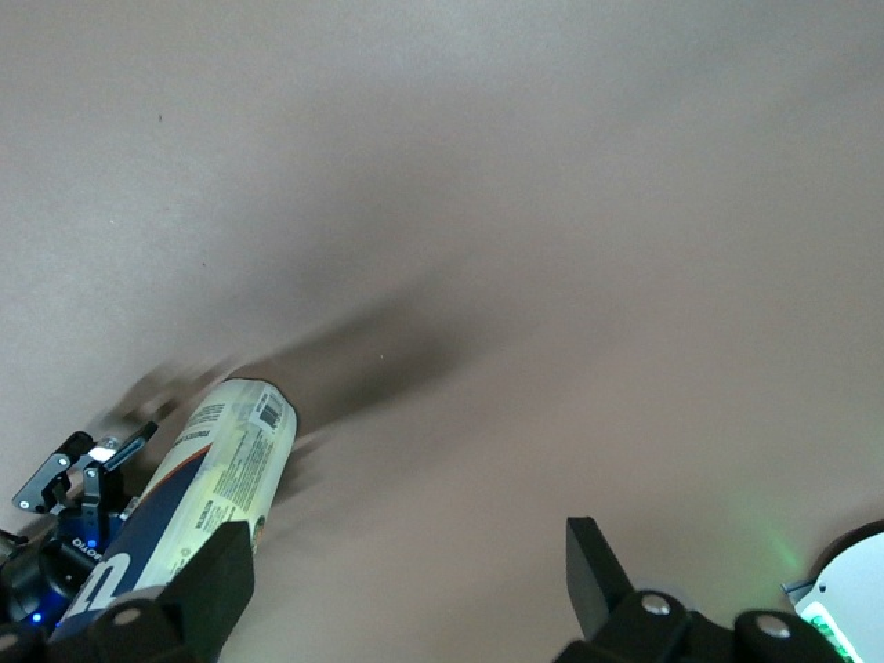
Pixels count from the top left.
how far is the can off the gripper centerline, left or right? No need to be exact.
Approximately 12cm left.
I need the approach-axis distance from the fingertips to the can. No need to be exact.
14cm along the approach axis.
